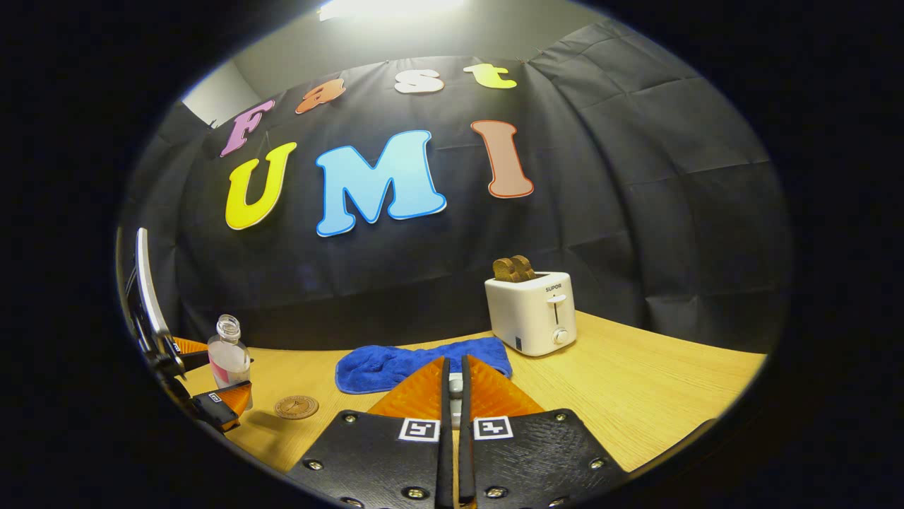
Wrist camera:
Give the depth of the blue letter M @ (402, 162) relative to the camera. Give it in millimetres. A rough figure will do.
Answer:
~491 mm
